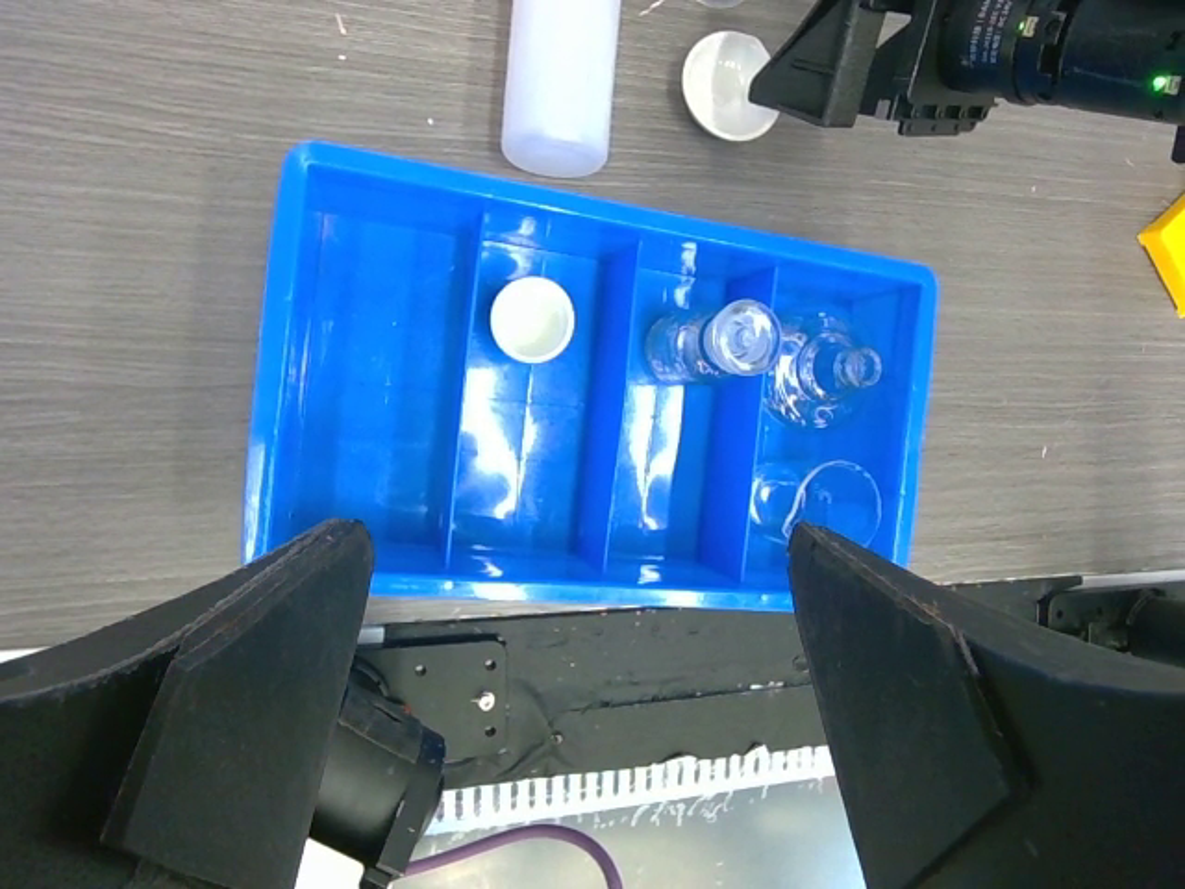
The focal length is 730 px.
Grasp planning: width of the small white round dish at (532, 315)? No need to be exact. Spell it out.
four centimetres
Grasp planning: width of the blue tray? No need to be exact. Spell it out.
nineteen centimetres
I'd like to know which is nearer the camera: the white squeeze bottle or the blue tray.
the white squeeze bottle
how far the blue tray at (569, 480) from the white squeeze bottle at (558, 112)
No need to be exact. Spell it out.
twenty centimetres
